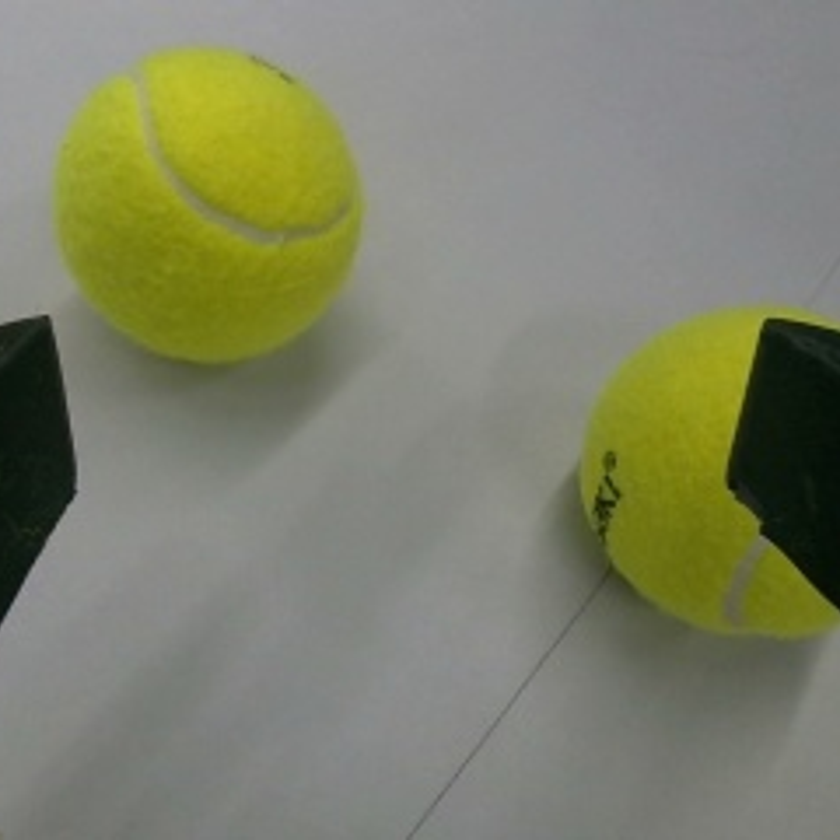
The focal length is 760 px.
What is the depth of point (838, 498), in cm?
7.9
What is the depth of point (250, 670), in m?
0.15
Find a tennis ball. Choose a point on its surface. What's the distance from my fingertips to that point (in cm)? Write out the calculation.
Where the fingertips would meet: pixel (387, 387), depth ≈ 10.8 cm
Tennis ball: pixel (208, 176), depth ≈ 13.8 cm
Forward = object depth - fingertip depth = 13.8 - 10.8 = 3.0 cm
Right of the fingertips ≈ -3.1 cm
Down from the fingertips ≈ -4.0 cm
Distance = sqrt(forward^2 + right^2 + down^2) = sqrt(3.0^2 + (-3.1)^2 + (-4.0)^2) = 5.9 cm
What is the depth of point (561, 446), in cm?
19.1
